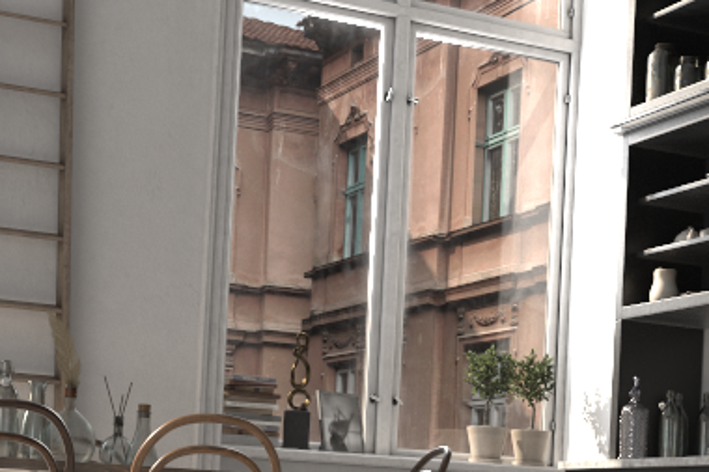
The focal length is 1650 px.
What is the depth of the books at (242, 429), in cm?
663.0
